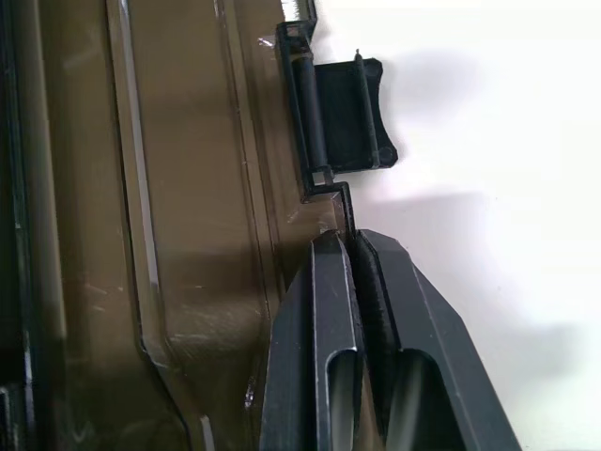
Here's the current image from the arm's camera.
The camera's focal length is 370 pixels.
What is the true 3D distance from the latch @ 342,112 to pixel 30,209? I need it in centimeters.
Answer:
8.6
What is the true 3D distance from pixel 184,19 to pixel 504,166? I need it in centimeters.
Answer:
10.8
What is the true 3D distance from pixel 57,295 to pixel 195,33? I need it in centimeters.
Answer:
8.2
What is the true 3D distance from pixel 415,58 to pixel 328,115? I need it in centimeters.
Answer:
4.2
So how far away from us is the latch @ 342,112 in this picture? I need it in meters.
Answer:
0.103
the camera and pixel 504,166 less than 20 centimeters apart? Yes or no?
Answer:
Yes.
